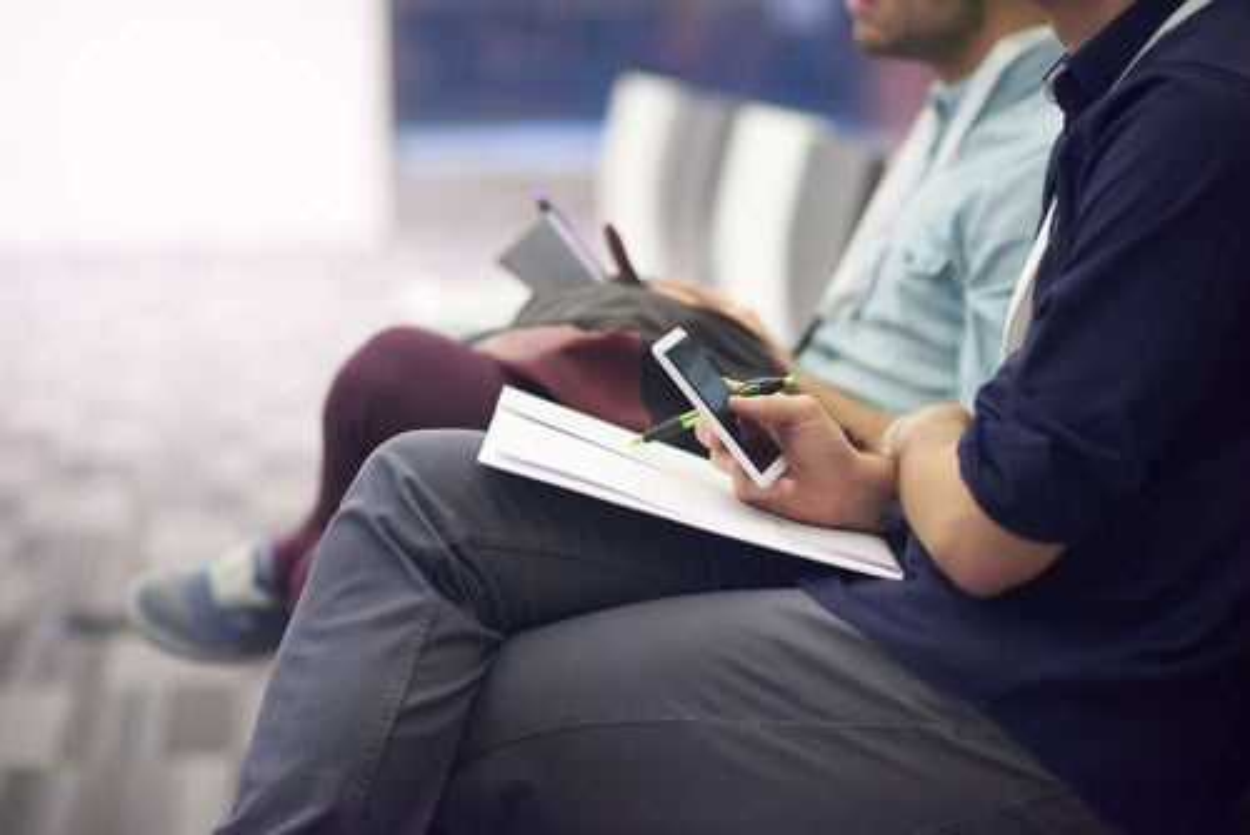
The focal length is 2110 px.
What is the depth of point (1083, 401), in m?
1.388
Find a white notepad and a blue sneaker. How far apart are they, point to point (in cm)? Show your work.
White notepad: pixel (658, 483), depth: about 156.4 cm
Blue sneaker: pixel (211, 606), depth: about 215.9 cm
Gap across the image: about 47.1 cm
Depth gap = 215.9 - 156.4 = 59.5 cm
Total distance = sqrt(gap across the image^2 + depth gap^2) = sqrt(47.1^2 + 59.5^2) = 75.9 cm
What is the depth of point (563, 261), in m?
2.030
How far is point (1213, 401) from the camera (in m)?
1.412
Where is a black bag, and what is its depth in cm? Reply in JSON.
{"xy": [651, 328], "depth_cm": 183.9}
